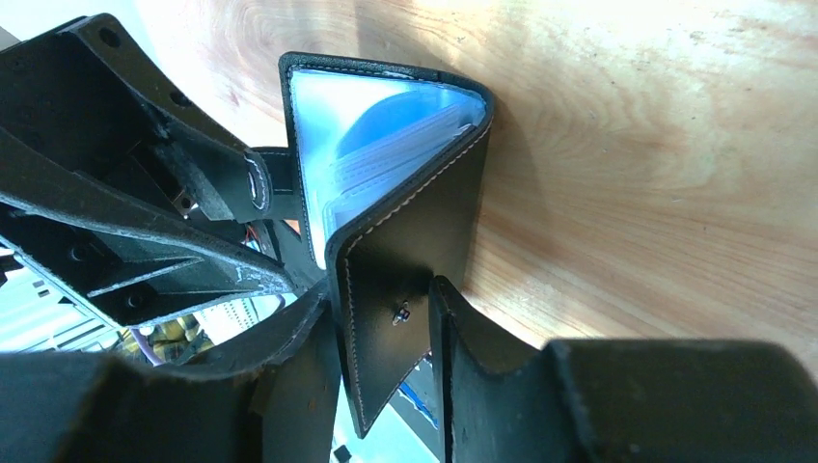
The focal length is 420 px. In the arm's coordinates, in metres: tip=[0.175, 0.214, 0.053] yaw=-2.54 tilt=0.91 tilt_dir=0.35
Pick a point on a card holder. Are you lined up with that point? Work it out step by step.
Card holder: at (390, 121)
Where the gripper would land if lowered vertically: (471, 232)
Error right in the image ≈ -0.024 m
Error up in the image ≈ 0.046 m
Image right, in the arm's axes = (cos(yaw), sin(yaw)) = (cos(-2.54), sin(-2.54)) = (-0.824, -0.566)
Image up, in the arm's axes = (-sin(yaw), cos(yaw)) = (0.566, -0.824)
Move = error right × image right + error up × image up = -0.024 × (-0.824, -0.566) + 0.046 × (0.566, -0.824) = (0.046, -0.024) m
Goal = tip + move = (0.175, 0.214) + (0.046, -0.024) = (0.221, 0.190) m
Distance to move = √(0.046² + (-0.024)²) = 0.052 m
Lined up (within 0.02 m)? 0.052 ≥ 0.02, so no
